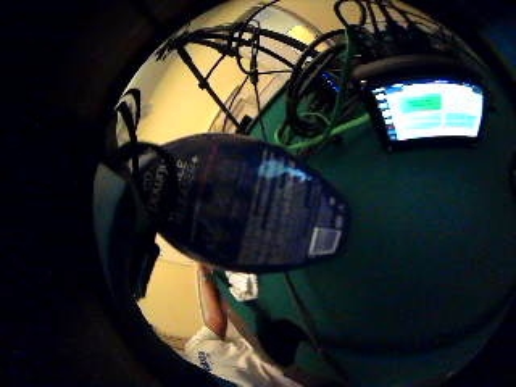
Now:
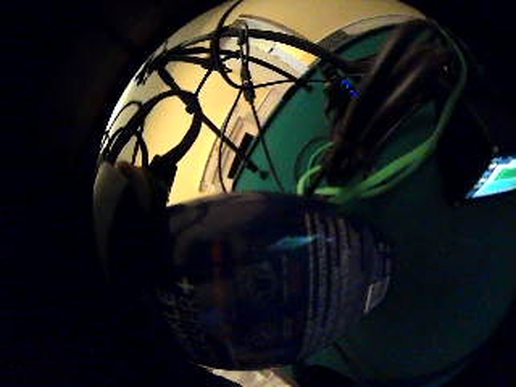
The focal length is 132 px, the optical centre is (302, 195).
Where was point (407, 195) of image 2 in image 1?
[355, 147]
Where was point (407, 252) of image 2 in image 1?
[354, 186]
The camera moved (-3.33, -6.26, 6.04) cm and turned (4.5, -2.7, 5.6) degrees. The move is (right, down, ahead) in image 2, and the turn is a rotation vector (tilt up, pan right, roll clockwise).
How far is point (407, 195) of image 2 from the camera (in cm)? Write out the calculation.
Match in image 1: (355, 147)
Lens distortion: too large to triangulate
Estimated depth ≈ 11.1 cm
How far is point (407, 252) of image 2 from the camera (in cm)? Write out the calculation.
Match in image 1: (354, 186)
Lens distortion: too large to triangulate
Estimated depth ≈ 9.7 cm
